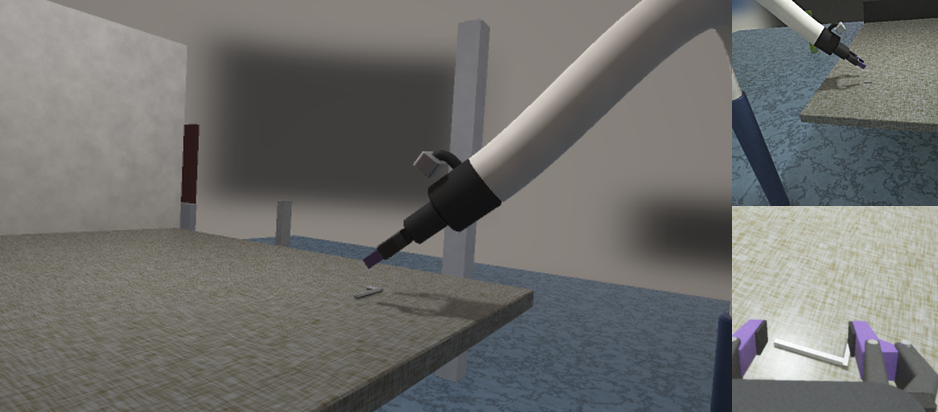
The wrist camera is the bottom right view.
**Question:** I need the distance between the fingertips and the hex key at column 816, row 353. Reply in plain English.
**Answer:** Estimated at 0.050 m.

